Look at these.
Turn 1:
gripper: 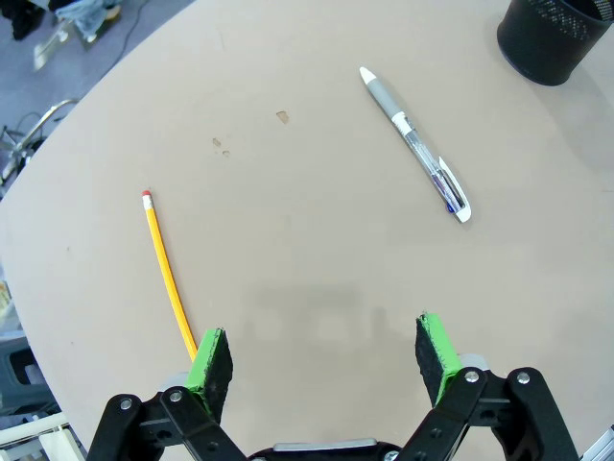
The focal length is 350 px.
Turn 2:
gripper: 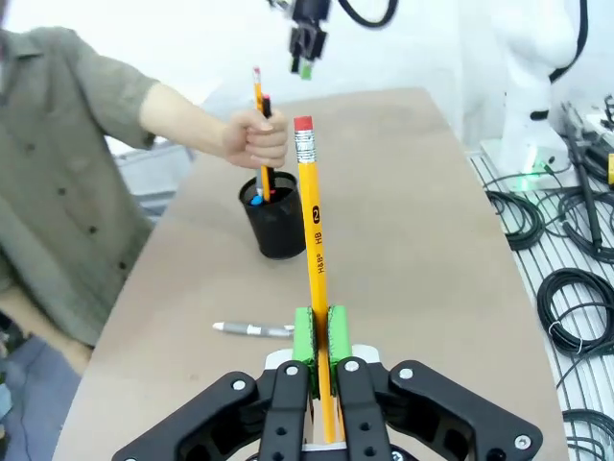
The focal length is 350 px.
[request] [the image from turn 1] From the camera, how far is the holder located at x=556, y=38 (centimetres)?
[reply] Looks like 17.3cm.
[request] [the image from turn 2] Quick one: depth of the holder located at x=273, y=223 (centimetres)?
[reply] It's 45.1cm away.
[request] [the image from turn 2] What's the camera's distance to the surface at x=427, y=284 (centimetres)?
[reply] I'd say 42.2cm.
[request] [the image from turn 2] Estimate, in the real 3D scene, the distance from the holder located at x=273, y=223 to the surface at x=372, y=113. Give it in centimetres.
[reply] I get 50.2cm.
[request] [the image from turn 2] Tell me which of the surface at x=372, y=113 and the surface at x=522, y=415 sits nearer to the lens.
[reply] The surface at x=522, y=415 is closest.
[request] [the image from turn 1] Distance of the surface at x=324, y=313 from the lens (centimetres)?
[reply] Roughly 24.7cm from the viewpoint.
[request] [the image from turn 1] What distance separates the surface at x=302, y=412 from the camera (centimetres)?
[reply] Approximately 24.4cm.
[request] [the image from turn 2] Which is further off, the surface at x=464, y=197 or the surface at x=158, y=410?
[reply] Looks like the surface at x=464, y=197.
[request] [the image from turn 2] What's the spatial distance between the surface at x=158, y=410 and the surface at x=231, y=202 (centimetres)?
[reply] 39.1cm or so.
